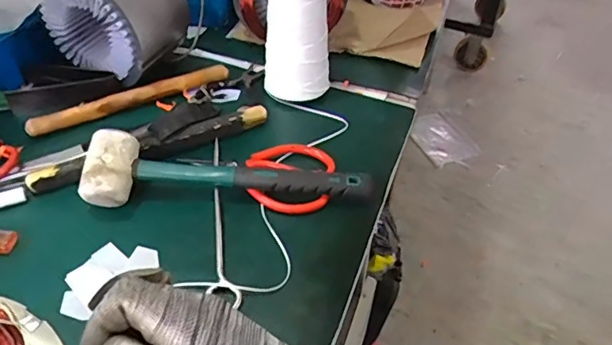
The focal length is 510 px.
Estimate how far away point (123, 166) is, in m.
0.493
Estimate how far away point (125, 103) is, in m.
0.628
